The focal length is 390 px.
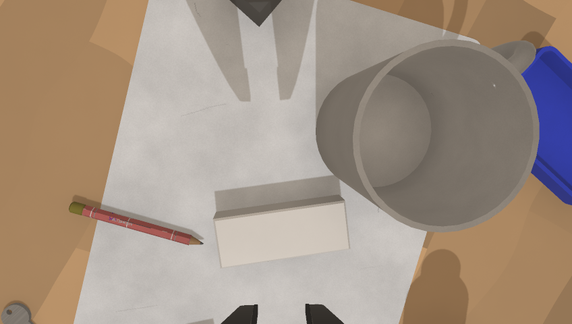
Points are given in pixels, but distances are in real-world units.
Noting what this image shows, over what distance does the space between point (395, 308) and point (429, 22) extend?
219 millimetres

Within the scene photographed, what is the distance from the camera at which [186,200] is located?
0.286 m

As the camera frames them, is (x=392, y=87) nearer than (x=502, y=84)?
No

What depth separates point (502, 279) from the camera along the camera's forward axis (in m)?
0.313

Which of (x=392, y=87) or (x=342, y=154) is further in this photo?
(x=392, y=87)

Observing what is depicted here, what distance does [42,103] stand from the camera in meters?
0.272

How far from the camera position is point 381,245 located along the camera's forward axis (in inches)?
11.86

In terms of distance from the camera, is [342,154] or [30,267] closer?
[342,154]

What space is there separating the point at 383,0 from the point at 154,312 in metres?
0.286

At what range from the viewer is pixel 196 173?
0.933ft

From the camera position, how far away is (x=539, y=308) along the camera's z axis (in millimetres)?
318

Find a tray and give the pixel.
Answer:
(552, 119)

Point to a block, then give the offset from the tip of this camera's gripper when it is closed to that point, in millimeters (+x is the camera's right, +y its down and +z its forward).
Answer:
(281, 231), offset (-1, -13, 108)

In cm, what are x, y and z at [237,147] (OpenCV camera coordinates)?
(-3.5, -1.1, 28.5)

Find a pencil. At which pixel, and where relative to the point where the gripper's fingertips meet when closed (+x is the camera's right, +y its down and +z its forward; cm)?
(133, 223), offset (-10.7, -1.7, 11.6)

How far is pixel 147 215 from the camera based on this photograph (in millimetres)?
285

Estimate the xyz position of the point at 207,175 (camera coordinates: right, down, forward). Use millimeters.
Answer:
(-57, 10, 285)

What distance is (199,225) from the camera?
289 mm

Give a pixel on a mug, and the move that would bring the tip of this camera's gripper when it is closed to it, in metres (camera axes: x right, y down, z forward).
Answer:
[435,132], offset (0.110, -0.082, 0.122)

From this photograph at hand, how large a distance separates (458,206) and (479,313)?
160mm

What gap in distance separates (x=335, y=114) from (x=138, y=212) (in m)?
0.162
